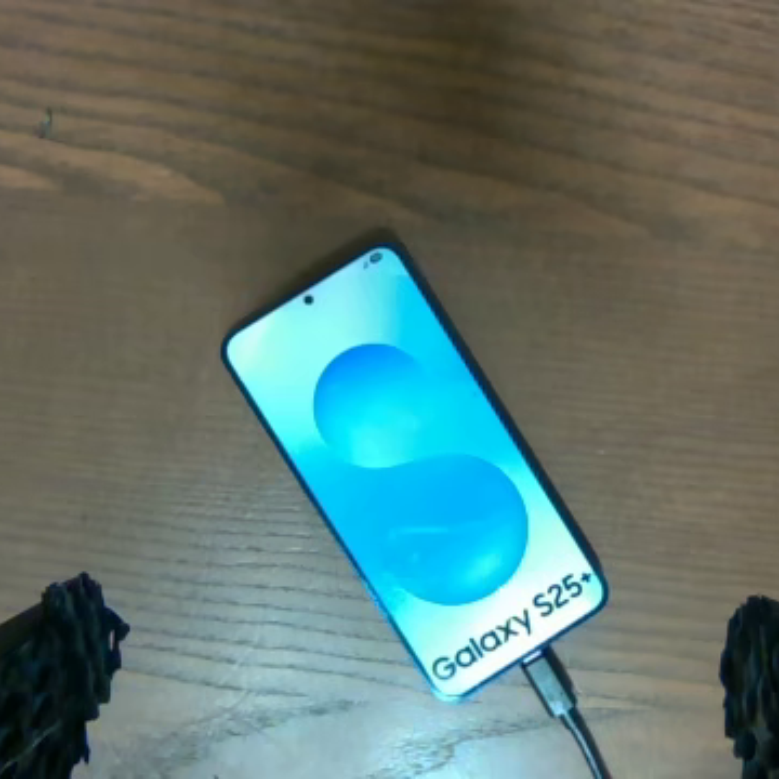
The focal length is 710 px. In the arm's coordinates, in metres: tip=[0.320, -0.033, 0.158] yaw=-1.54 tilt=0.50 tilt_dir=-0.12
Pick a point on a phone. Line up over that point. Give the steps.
Phone: at (366, 390)
Going straight down, the gripper lands at: (380, 502)
Offset right in the image ≈ -0.006 m
Offset up in the image ≈ 0.040 m
Image right, in the arm's axes = (cos(yaw), sin(yaw)) = (cos(-1.54), sin(-1.54)) = (0.031, -1.000)
Image up, in the arm's axes = (-sin(yaw), cos(yaw)) = (1.000, 0.031)
Move = offset right × image right + offset up × image up = -0.006 × (0.031, -1.000) + 0.040 × (1.000, 0.031) = (0.040, 0.007) m
Goal = tip + move = (0.320, -0.033) + (0.040, 0.007) = (0.360, -0.026) m
Distance to move = √(0.040² + 0.007²) = 0.041 m
Already lined up (within 0.02 m)? 0.041 ≥ 0.02, so no
